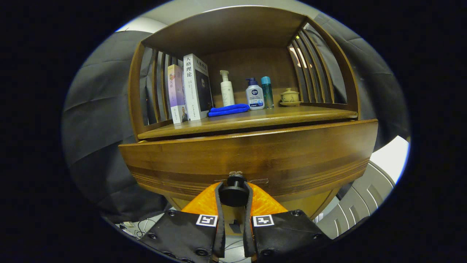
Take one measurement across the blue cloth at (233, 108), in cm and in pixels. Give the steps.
True span ≈ 12.9 cm
Opposite edges: (208, 113), (248, 106)
Span in pixels = √((248 - 208)² + (113 - 106)²) = 41 px
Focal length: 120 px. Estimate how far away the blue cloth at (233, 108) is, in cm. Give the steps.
Depth = focal length · true span / span in pixels = 120 · 12.9 / 41 = 37.8 cm
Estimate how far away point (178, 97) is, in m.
0.329
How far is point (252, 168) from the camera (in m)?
0.144
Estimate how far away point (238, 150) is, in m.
0.139
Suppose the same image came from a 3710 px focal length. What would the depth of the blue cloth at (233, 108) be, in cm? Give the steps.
Depth = focal length · true span / span in pixels = 3710 · 12.9 / 41 = 1167.3 cm
